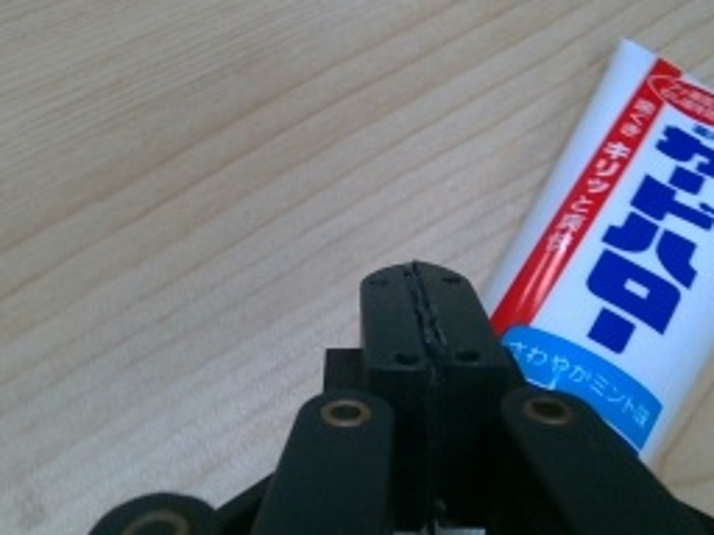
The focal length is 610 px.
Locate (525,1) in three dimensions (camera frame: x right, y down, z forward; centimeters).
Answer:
(5.0, -7.8, 18.1)

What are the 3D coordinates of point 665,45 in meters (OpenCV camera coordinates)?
(0.088, -0.064, 0.176)

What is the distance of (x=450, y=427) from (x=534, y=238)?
7.7 cm

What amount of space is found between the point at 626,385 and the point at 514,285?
0.03 meters

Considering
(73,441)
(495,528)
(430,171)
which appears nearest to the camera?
(495,528)

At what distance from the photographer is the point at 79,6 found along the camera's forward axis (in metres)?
0.17

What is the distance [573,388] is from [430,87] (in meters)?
0.09

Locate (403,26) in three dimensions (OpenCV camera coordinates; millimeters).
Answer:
(13, -69, 176)

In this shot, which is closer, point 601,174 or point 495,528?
point 495,528

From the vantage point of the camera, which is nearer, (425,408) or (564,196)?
(425,408)

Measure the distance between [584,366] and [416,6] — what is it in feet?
0.38

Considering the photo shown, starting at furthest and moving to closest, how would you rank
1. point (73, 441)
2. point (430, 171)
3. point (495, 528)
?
point (430, 171), point (73, 441), point (495, 528)

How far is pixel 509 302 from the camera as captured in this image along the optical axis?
0.14 m

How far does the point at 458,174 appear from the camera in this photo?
158 millimetres

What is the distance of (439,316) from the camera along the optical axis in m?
0.09

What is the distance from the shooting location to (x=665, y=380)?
12.8 centimetres

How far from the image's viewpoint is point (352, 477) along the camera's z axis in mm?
60

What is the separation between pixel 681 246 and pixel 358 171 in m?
0.08

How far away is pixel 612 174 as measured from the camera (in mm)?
144

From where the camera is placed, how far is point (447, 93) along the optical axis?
0.550ft

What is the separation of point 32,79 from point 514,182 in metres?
0.13

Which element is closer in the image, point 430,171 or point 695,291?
point 695,291

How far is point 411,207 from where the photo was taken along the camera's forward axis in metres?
0.15
